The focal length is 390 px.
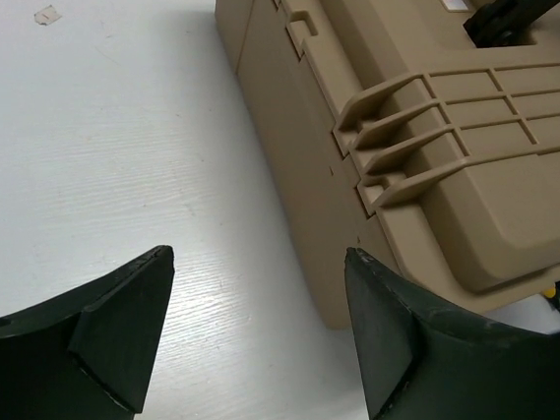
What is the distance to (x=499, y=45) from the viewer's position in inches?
10.25

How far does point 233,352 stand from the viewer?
323 millimetres

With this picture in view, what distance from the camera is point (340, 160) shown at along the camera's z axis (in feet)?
0.83

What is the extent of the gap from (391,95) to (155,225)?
0.23 meters

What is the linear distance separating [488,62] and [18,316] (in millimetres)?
255

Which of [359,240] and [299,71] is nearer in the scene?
[359,240]

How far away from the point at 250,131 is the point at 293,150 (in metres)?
0.10

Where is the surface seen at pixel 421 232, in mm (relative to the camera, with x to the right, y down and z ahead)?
(76, 12, 210)

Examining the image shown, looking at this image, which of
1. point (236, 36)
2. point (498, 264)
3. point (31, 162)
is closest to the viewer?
point (498, 264)

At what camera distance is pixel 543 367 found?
4.5 cm

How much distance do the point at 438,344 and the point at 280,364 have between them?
0.943ft

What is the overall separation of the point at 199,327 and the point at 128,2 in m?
0.40

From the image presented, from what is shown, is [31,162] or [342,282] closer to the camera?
[342,282]

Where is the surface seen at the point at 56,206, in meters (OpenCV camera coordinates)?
(-0.196, -0.003, 0.333)

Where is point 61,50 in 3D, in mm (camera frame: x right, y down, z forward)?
(-234, -171, 405)

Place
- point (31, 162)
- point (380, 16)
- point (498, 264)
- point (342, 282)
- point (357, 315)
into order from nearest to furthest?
point (357, 315), point (498, 264), point (380, 16), point (342, 282), point (31, 162)

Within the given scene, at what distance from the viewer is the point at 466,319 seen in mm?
80

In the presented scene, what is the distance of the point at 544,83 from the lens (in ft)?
0.77

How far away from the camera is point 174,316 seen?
32.1 cm

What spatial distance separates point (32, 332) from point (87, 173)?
32.4 centimetres

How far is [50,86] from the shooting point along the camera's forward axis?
383mm

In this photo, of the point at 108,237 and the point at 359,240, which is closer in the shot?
the point at 359,240

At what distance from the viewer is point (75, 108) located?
37.9 centimetres
